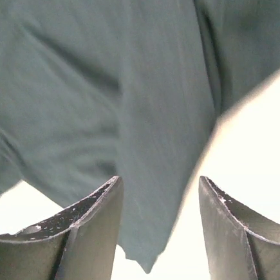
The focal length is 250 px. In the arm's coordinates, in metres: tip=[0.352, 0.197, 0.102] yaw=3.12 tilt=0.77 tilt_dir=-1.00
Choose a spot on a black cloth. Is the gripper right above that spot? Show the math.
Black cloth: at (147, 247)
Where the gripper would land: (205, 149)
Error right in the image: about -0.065 m
Error up in the image: about -0.127 m
Image right, in the arm's axes = (cos(yaw), sin(yaw)) = (cos(3.12), sin(3.12)) = (-1.000, 0.022)
Image up, in the arm's axes = (-sin(yaw), cos(yaw)) = (-0.022, -1.000)
Move = error right * image right + error up * image up = -0.065 * (-1.000, 0.022) + (-0.127) * (-0.022, -1.000) = (0.068, 0.126) m
Target = tip + move = (0.352, 0.197) + (0.068, 0.126) = (0.420, 0.323) m
Length of the move = sqrt(0.068^2 + 0.126^2) = 0.143 m
Lined up (within 0.02 m)? 0.143 >= 0.02, so no
